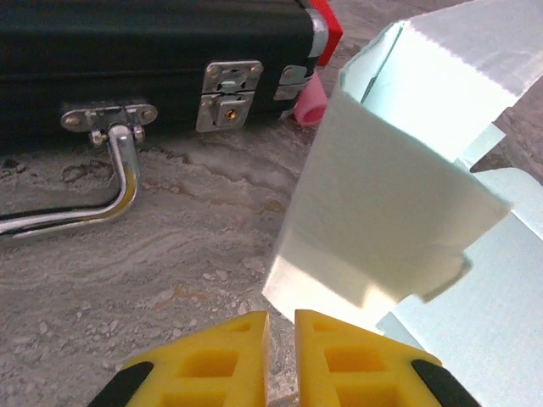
Viewed from the camera, which direction does the metal latch at 227,93 move if it trades places with the chrome handle at 129,176: right or left?
Answer: Left.
Sliding the metal latch at 227,93 straight sideways in the image until it meets the chrome handle at 129,176, which direction would it travel: right or left?
Answer: Left.
